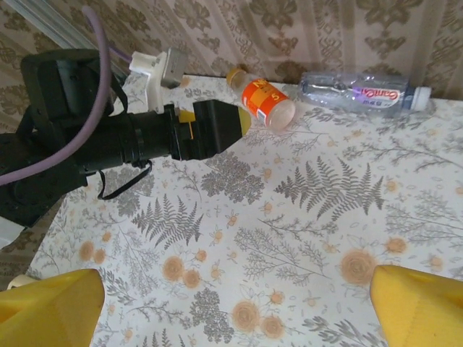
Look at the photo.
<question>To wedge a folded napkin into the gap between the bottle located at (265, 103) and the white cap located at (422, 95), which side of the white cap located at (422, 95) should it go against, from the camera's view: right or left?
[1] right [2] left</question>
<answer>2</answer>
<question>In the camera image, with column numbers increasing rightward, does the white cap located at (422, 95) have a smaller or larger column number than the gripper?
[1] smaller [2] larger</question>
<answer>2</answer>
